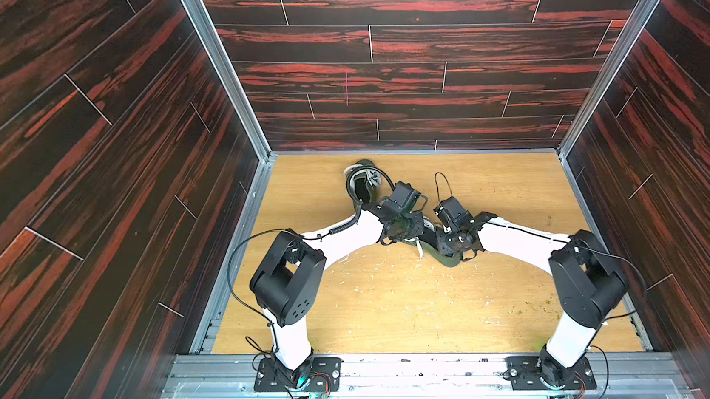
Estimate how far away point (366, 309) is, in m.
0.856
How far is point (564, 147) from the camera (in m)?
1.220
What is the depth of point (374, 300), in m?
0.872
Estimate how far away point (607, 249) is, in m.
1.011
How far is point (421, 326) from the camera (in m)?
0.826
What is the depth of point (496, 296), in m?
0.877
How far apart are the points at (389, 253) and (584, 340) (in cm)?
54.7
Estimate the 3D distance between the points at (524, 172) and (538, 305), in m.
0.493
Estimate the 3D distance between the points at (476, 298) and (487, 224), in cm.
31.7
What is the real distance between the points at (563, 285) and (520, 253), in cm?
9.9
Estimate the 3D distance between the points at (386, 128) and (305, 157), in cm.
34.3
